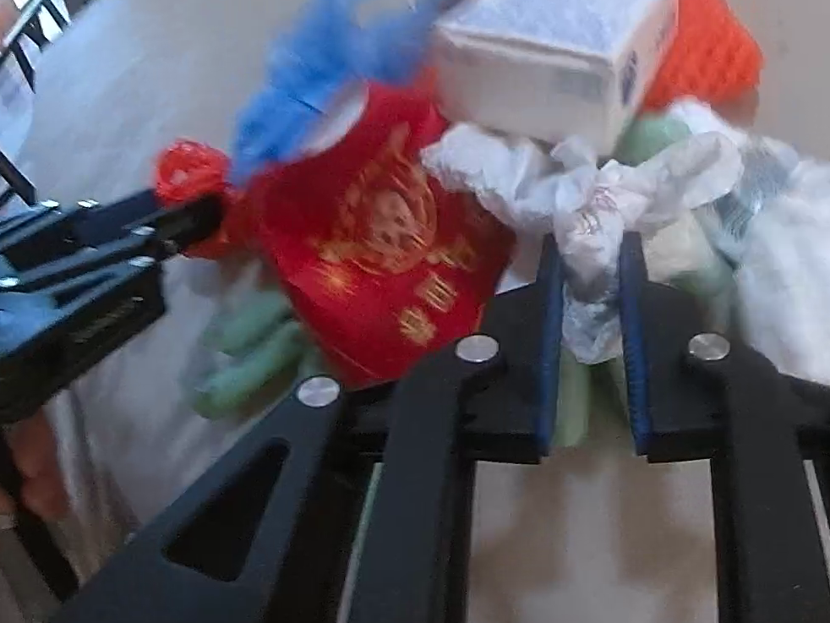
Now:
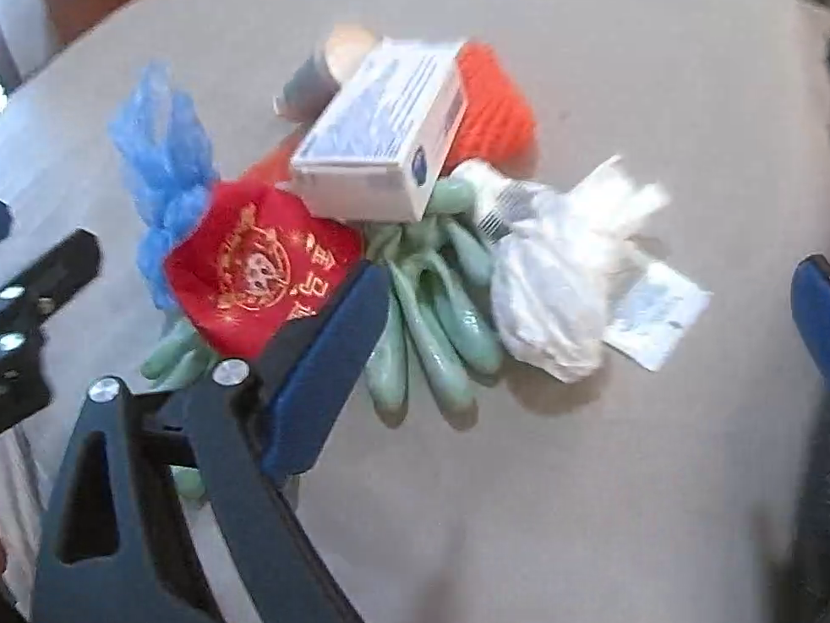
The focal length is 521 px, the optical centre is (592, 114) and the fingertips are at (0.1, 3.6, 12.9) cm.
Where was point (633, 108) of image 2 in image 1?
out of view
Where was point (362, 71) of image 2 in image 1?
out of view
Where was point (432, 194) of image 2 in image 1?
[632, 128]
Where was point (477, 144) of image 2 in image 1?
[695, 79]
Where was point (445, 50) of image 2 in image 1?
out of view
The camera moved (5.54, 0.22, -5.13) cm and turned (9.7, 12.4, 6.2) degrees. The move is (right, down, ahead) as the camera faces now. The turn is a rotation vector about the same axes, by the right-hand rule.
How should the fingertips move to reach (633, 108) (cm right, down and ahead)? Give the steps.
In image 1: out of view, so can't triangulate
Estimated depth ≈ 32.9 cm
Right of the camera = (x − centre x) × depth / focal length = (633 − 592) × 32.9 / 521 = 2.6 cm
Down from the camera = (y − centre y) × depth / focal length = (108 − 114) × 32.9 / 521 = -0.4 cm
Offset = (right, down, depth) − fingertips = (2.6, -0.4, 32.9) − (0.1, 3.6, 12.9) = (2.5, -4.0, 20.0) cm
Between the fingers? no
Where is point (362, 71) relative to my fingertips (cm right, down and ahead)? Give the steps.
In image 1: out of view, so can't triangulate
Estimated depth ≈ 26.2 cm
Right of the camera ≈ -12.5 cm
Down from the camera ≈ -2.4 cm
Offset = (right, down, depth) − fingertips = (-12.5, -2.4, 26.2) − (0.1, 3.6, 12.9) = (-12.6, -6.0, 13.3) cm
Between the fingers? no
